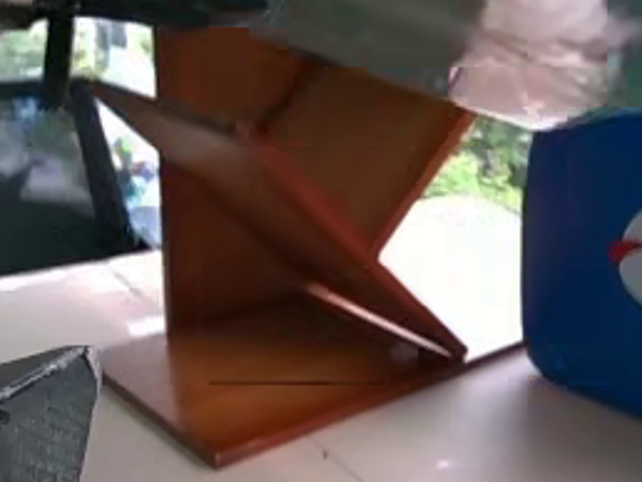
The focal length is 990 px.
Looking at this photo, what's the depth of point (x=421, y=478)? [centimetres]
50.0
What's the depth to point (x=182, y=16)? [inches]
16.0
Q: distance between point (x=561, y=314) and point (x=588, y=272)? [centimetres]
3.4
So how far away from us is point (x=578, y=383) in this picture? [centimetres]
57.4
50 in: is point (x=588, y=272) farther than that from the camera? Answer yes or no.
No
